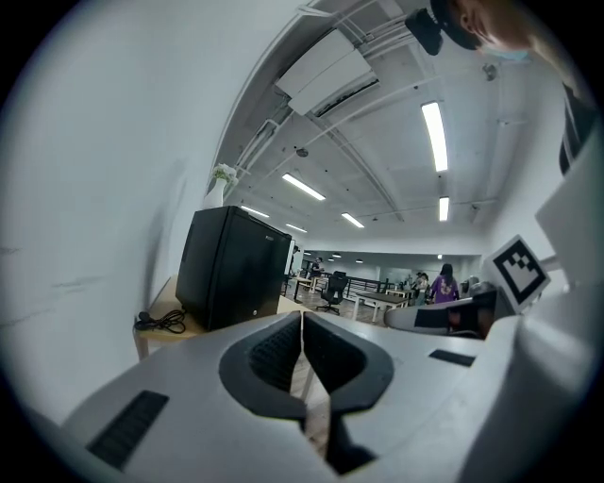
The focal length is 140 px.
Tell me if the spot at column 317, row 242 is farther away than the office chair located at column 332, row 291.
yep
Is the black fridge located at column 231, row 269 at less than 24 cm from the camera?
nope
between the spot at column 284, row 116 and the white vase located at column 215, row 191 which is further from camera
spot at column 284, row 116
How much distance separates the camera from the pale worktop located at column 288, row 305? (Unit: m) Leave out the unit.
1.103
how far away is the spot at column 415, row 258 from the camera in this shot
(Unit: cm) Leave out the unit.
485.2
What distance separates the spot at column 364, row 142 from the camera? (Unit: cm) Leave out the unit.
225.8
